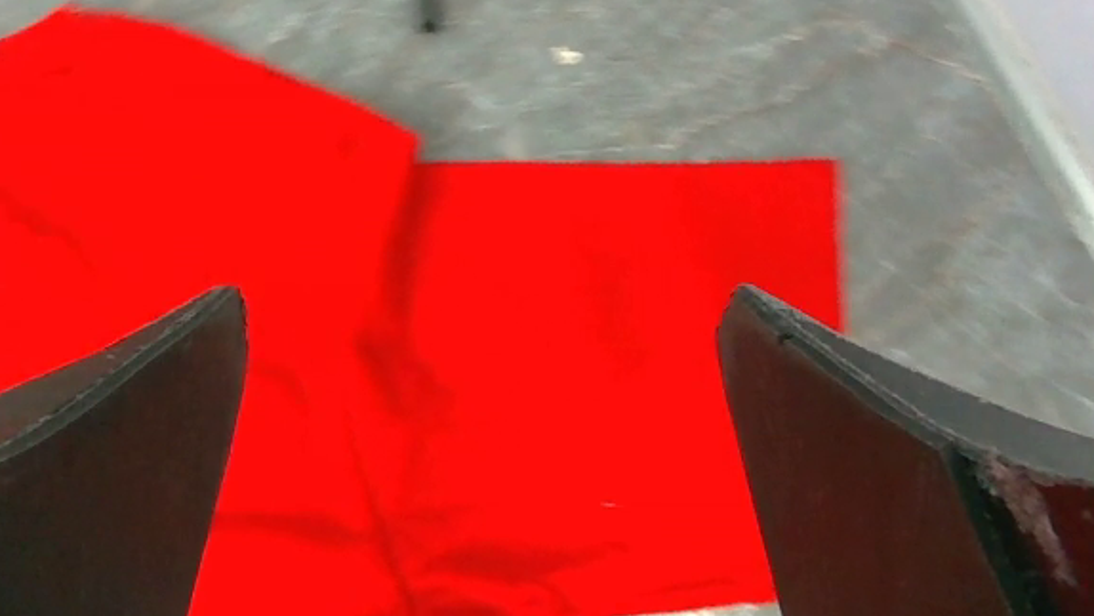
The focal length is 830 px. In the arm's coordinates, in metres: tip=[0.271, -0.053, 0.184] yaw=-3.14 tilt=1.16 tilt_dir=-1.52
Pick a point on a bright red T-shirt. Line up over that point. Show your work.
Bright red T-shirt: pixel (485, 483)
Where the gripper would land: (534, 373)
Error right in the picture ≈ -0.019 m
Error up in the picture ≈ -0.040 m
Picture right, in the arm's axes = (cos(yaw), sin(yaw)) = (cos(-3.14), sin(-3.14)) = (-1.000, -0.002)
Picture up, in the arm's axes = (-sin(yaw), cos(yaw)) = (0.002, -1.000)
Move = error right × picture right + error up × picture up = -0.019 × (-1.000, -0.002) + (-0.040) × (0.002, -1.000) = (0.019, 0.040) m
Target = tip + move = (0.271, -0.053) + (0.019, 0.040) = (0.290, -0.013) m
Length of the move = √(0.019² + 0.040²) = 0.044 m
Lined up to begin with (within 0.02 m)? 0.044 ≥ 0.02, so no
